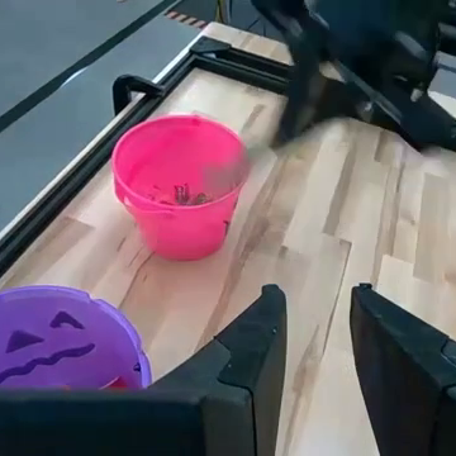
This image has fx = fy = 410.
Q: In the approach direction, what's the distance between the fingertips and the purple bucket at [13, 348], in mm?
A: Approximately 184 mm
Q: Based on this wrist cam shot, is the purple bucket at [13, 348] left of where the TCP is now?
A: Yep
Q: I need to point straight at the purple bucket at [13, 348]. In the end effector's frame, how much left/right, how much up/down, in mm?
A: 232 mm left, 150 mm down
